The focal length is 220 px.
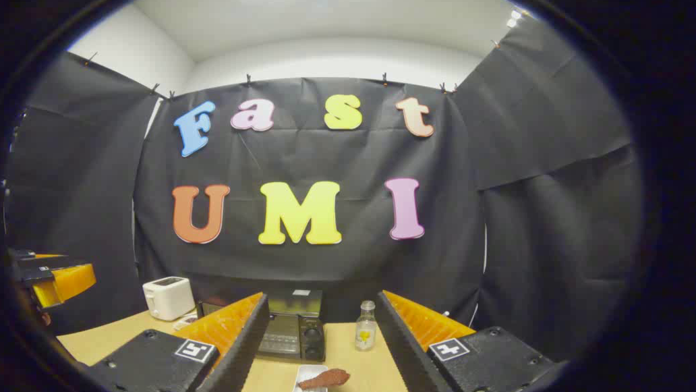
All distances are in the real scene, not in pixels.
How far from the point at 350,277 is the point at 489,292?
0.71 metres

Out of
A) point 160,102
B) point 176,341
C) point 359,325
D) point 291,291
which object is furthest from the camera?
point 160,102

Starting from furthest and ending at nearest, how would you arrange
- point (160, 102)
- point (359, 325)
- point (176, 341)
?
1. point (160, 102)
2. point (359, 325)
3. point (176, 341)

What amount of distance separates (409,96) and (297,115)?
0.68 m

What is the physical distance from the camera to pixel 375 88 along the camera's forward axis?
3.770 ft

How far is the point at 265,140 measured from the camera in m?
0.98

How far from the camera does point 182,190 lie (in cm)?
82.8

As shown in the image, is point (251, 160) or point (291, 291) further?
point (251, 160)

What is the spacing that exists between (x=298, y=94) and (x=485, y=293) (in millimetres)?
1535

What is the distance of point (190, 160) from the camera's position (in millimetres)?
871

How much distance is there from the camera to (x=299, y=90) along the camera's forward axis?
1073 mm

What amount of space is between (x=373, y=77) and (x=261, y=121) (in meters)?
0.76

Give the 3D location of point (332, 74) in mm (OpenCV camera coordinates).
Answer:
(-65, -868, 1175)

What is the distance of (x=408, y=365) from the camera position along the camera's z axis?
0.07 metres

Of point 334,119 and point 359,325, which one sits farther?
point 334,119

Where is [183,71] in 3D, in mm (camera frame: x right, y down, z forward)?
(-1472, -1406, 1282)

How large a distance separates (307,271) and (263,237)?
0.825 feet

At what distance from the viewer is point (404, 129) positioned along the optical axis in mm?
1080

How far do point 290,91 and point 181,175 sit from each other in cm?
77.2

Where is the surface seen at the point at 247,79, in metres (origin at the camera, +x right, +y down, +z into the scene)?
(-0.559, -0.809, 1.027)

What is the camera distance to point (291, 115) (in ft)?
3.38

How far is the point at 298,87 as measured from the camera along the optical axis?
3.537 feet

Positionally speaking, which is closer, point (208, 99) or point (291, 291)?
point (291, 291)
